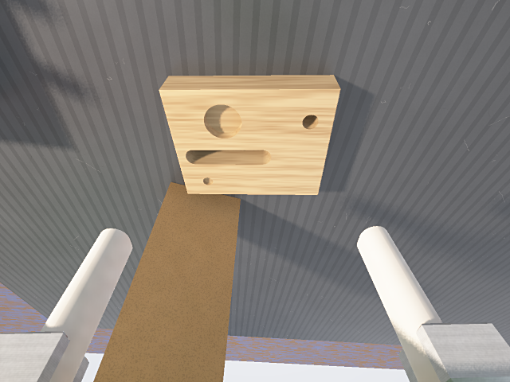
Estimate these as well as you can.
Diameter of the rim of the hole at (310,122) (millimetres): 11
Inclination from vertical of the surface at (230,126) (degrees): 89
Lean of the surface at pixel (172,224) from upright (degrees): 0
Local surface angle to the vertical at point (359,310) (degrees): 90
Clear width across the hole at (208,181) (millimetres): 8
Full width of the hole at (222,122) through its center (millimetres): 26
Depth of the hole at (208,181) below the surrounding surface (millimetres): 3
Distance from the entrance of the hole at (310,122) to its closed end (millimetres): 15
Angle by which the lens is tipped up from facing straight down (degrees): 44
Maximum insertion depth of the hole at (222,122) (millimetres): 8
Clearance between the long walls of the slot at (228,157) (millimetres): 14
